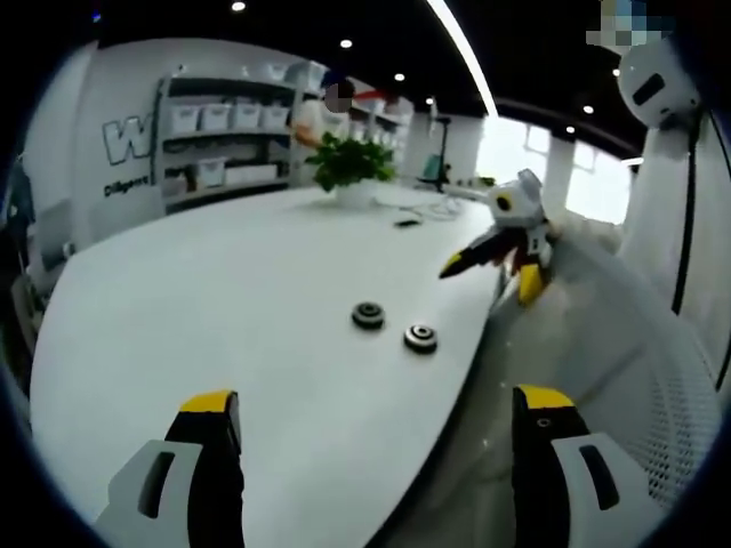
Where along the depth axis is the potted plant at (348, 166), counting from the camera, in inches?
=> 32.5 in.
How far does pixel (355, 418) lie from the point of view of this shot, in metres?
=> 0.197 m.
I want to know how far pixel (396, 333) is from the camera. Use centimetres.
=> 31.3 cm.
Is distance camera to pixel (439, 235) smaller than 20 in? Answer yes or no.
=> No.
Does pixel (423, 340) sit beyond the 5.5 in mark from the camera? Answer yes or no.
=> Yes.
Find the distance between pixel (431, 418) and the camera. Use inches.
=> 7.9 in.
